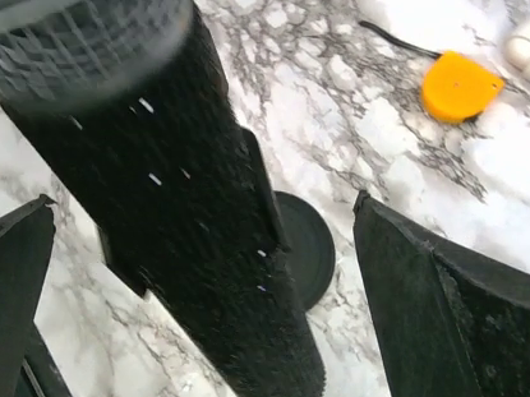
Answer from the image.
I'm wondering whether the orange disc is less wide than 10 cm.

Yes.

